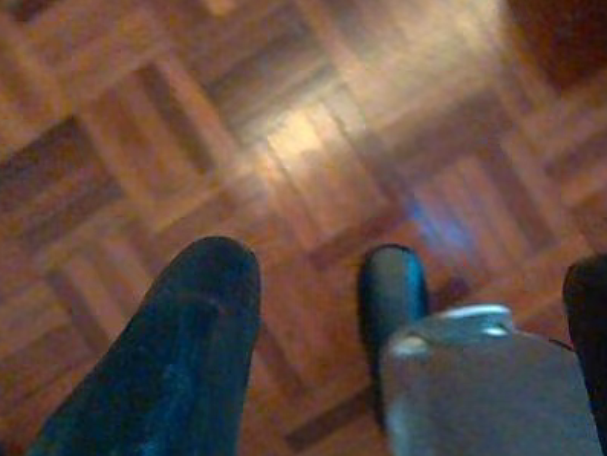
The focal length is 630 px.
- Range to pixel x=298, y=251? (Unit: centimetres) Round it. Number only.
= 63
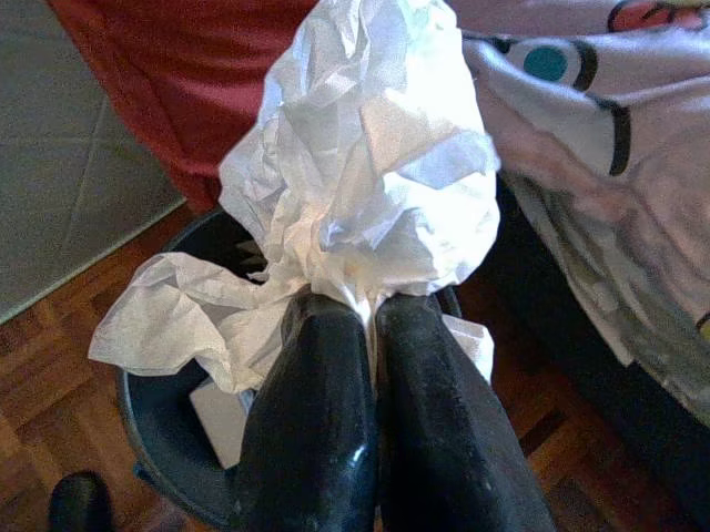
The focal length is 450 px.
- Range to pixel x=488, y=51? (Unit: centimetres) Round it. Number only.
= 32
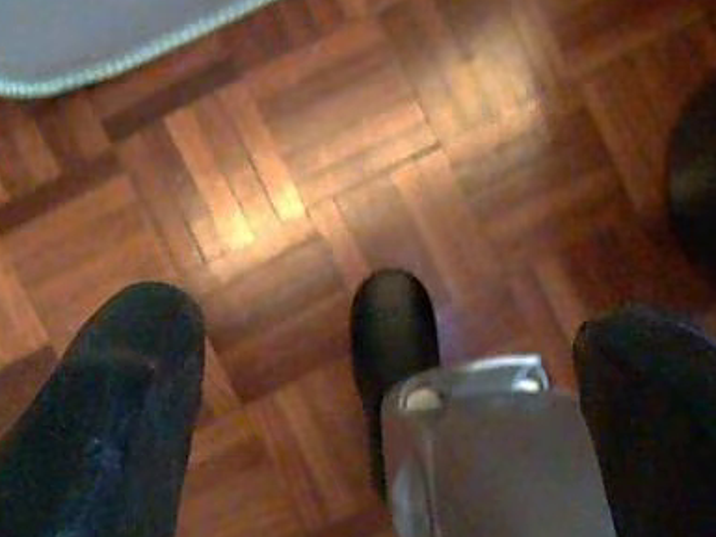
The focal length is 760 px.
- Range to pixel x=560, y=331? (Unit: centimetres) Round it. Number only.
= 65
